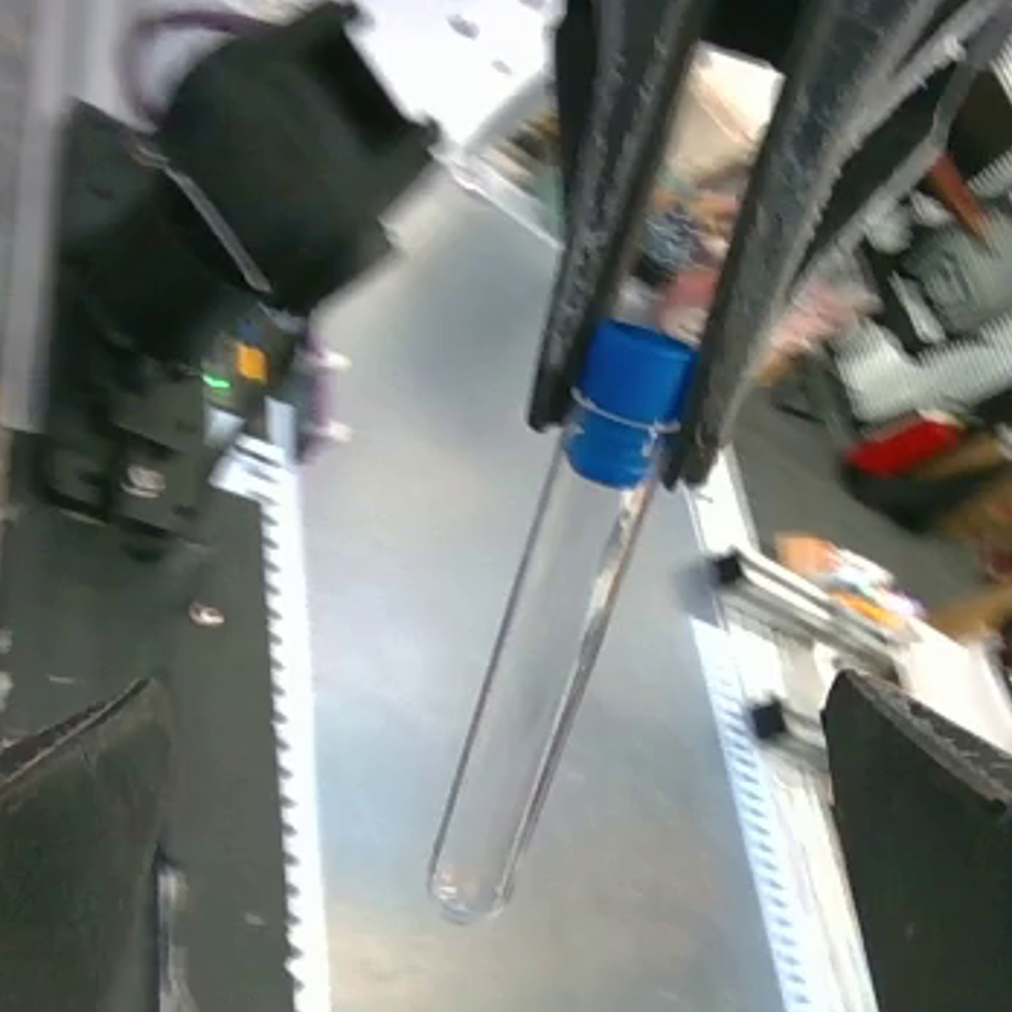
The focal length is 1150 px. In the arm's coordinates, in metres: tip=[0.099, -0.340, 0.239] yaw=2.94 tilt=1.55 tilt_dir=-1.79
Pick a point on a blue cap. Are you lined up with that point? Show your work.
Blue cap: at (629, 388)
Where the gripper would land, going straight down: (494, 696)
Offset right in the image ≈ -0.018 m (measured in the arm's xy plane; from this camera angle, the point appears right of the landing spot)
Offset up in the image ≈ 0.015 m
Image right, in the arm's axes = (cos(yaw), sin(yaw)) = (cos(2.94), sin(2.94)) = (-0.980, 0.200)
Image up, in the arm's axes = (-sin(yaw), cos(yaw)) = (-0.200, -0.980)
Move = offset right * image right + offset up * image up = -0.018 * (-0.980, 0.200) + 0.015 * (-0.200, -0.980) = (0.015, -0.018) m
Target = tip + move = (0.099, -0.340) + (0.015, -0.018) = (0.114, -0.358) m
Length of the move = sqrt(0.015^2 + (-0.018)^2) = 0.023 m
Lined up (within 0.02 m)? 0.023 >= 0.02, so no
